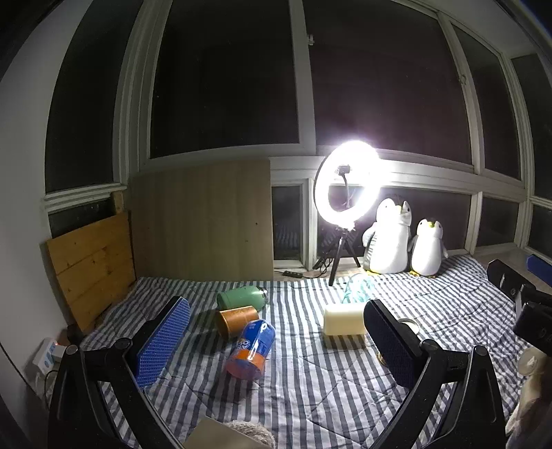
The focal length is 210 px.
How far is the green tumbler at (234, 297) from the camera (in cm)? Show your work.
Real span ≈ 13.5 cm
Edge pixels: (216, 297), (268, 298)
Span in the image = √((268 − 216)² + (298 − 297)²) = 52 px
Distance from the camera = focal length × real span ÷ span in the image = 210 × 13.5 ÷ 52 = 54.5 cm
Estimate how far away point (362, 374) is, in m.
0.32
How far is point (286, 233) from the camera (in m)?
0.83
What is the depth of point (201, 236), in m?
0.70
